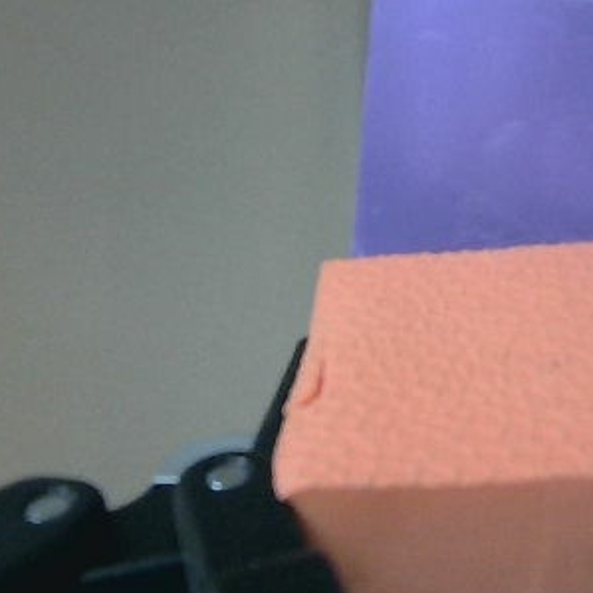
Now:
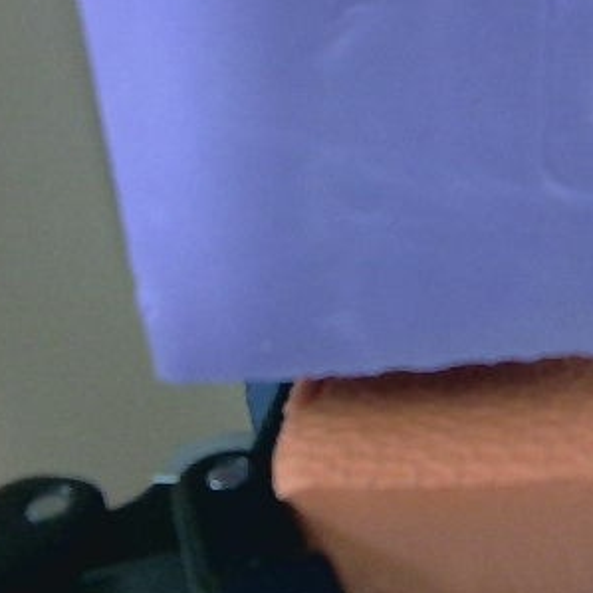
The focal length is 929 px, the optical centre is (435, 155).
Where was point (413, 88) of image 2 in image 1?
[533, 173]
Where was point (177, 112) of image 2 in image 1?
[401, 159]
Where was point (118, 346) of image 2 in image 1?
[286, 297]
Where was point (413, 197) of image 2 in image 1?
[520, 233]
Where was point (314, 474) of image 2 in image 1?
moved
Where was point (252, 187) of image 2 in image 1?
[432, 209]
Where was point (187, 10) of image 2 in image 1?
[420, 107]
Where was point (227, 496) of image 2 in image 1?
on the gripper
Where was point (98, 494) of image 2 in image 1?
on the gripper
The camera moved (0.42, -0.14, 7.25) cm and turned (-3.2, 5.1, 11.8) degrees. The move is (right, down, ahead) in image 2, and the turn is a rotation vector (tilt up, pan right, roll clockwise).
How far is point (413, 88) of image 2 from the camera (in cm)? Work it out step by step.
Match in image 1: (533, 173)
Lens distortion: small
With the camera's turn undone = (533, 173) rotated by (3.2, -5.1, -11.8) degrees = (447, 110)
Shift in x = 447 - 413 = 34 px
Pixels from centre = 447 - 435 = 12 px
Depth = (focal length * move right - pixels from centre * move ahead) / shift = (929 * 0.42 - 12 * 7.25) / 34 = (390.18 - 87) / 34 = 303.18 / 34 = 8.9 cm
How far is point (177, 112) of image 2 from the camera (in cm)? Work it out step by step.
Match in image 1: (401, 159)
Lens distortion: small
With the camera's turn undone = (401, 159) rotated by (3.2, -5.1, -11.8) degrees = (314, 123)
Shift in x = 314 - 177 = 137 px
Pixels from centre = 314 - 435 = -121 px
Depth = (focal length * move right - pixels from centre * move ahead) / shift = (929 * 0.42 - (-121) * 7.25) / 137 = (390.18 - (-877.25)) / 137 = 1267.43 / 137 = 9.3 cm
